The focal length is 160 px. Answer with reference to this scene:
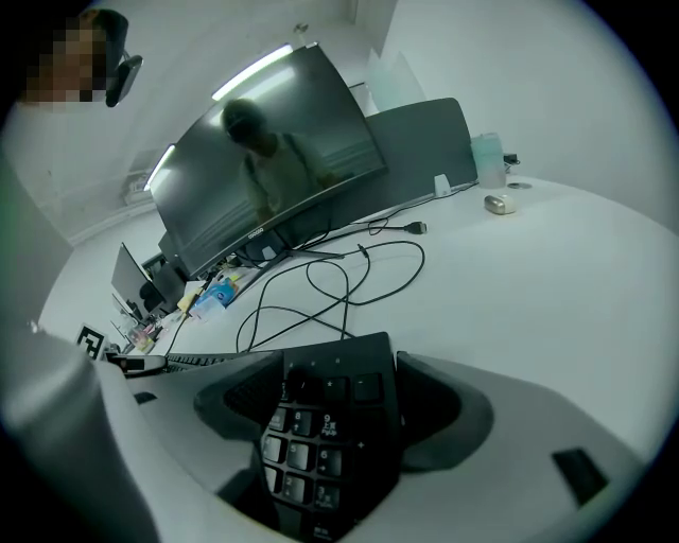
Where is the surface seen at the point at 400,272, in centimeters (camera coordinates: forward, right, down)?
(19.4, 7.9, -0.3)

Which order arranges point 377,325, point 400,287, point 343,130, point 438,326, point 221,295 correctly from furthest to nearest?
1. point 221,295
2. point 343,130
3. point 400,287
4. point 377,325
5. point 438,326

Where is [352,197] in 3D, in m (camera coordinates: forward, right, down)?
(0.385, 0.038, -0.196)

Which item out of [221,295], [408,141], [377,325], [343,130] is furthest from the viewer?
[221,295]

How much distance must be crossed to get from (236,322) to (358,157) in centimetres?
38.6

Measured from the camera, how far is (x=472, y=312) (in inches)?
4.38

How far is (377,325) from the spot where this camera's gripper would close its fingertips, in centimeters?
6.3

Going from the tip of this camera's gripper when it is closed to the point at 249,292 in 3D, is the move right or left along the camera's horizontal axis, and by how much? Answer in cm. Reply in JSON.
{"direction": "left", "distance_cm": 20.6}

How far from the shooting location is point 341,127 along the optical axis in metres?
0.232

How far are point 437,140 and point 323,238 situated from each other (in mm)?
389

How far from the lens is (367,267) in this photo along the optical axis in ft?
0.757

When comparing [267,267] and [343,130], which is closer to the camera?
[343,130]

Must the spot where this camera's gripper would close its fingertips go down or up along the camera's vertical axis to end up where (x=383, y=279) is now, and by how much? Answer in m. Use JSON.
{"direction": "up", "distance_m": 0.047}

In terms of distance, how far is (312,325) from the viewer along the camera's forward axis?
188 mm

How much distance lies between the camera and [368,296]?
0.186 m

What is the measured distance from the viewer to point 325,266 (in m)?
0.292

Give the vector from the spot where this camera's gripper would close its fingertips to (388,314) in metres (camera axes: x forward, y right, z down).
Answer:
(0.047, 0.058, -0.013)

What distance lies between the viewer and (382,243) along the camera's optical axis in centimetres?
27.3

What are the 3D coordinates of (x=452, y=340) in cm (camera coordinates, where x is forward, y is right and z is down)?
(10.4, 8.9, 5.2)

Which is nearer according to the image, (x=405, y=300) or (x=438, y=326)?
(x=438, y=326)

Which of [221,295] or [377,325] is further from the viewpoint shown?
[221,295]

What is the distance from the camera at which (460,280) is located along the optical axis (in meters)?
0.141

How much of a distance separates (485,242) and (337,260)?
0.757ft

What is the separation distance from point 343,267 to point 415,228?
13.6cm

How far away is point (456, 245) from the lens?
184 millimetres

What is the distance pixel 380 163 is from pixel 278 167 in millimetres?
194

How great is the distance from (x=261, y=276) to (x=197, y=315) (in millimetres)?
205
